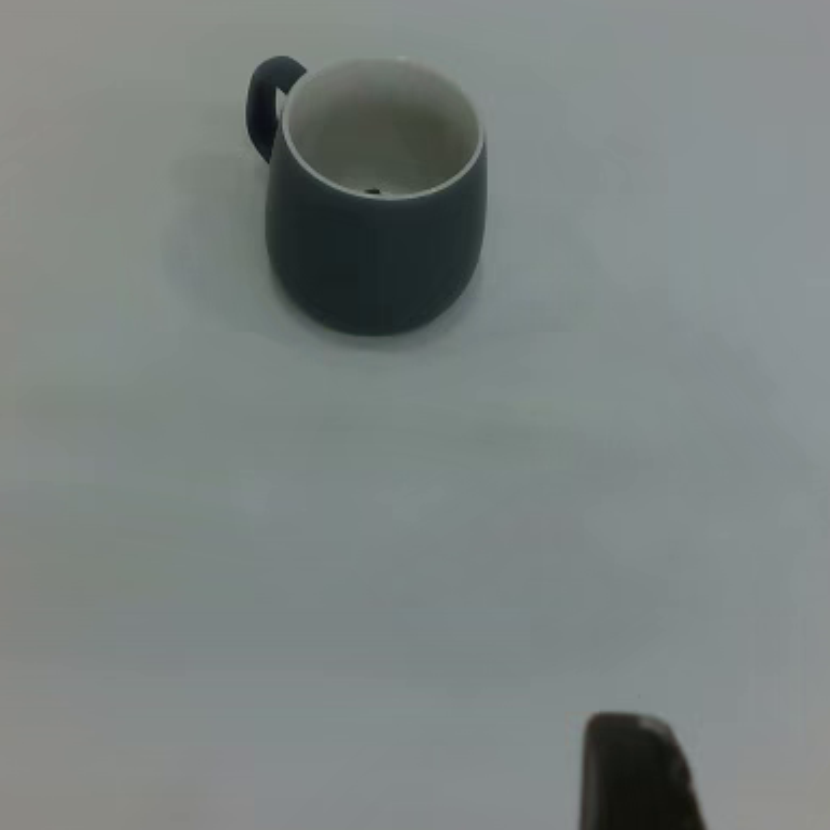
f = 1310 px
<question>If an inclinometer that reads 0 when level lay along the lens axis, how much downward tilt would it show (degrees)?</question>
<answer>60°</answer>
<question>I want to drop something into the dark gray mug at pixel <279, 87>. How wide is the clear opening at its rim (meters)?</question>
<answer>0.072 m</answer>
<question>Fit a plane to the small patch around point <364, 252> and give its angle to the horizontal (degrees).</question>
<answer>83°</answer>
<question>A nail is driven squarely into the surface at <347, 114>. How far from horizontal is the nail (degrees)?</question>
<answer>6°</answer>
